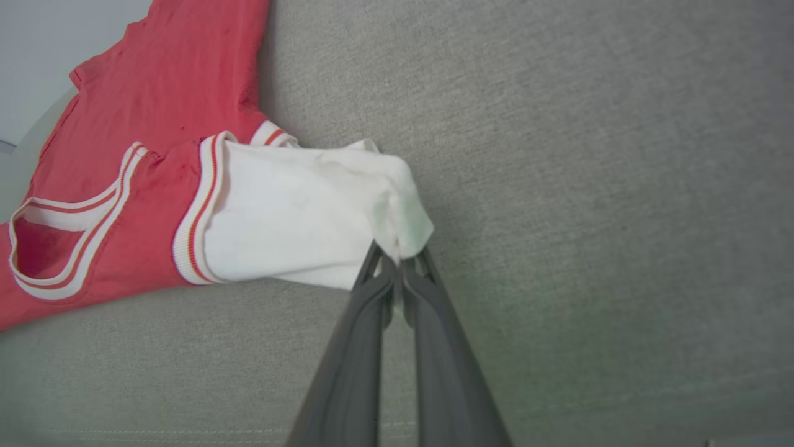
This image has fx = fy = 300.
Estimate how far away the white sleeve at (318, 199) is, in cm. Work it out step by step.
Real size ~ 6.0 cm
Opposite edges: (318, 149), (318, 284)
Size in the image = 284 - 149 = 135 px
Depth = focal length * real size / size in the image = 300 * 6.0 / 135 = 13.3 cm
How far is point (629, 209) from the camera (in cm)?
10.8
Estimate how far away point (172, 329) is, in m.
0.17
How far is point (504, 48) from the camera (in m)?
0.14
